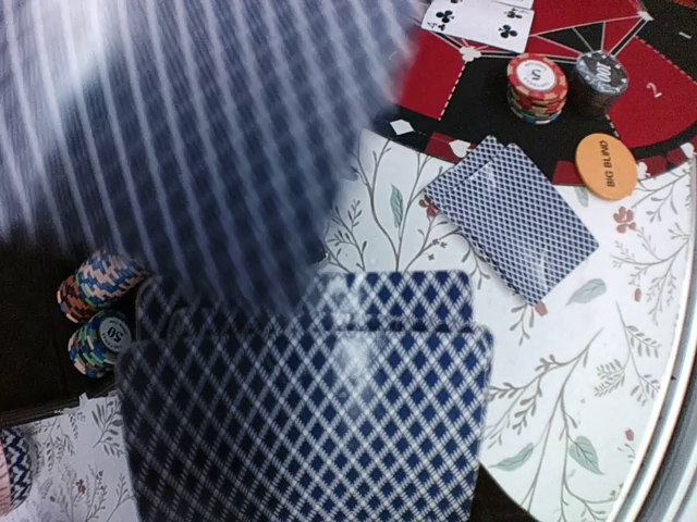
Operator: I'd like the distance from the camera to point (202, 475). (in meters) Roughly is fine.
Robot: 0.05 m
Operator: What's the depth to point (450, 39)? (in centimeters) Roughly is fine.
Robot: 25 cm
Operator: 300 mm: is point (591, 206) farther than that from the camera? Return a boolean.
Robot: False
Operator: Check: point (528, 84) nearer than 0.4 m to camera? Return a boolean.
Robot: True
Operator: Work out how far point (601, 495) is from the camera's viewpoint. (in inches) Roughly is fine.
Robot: 6 in
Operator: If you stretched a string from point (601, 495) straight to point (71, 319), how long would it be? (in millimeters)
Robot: 379 mm
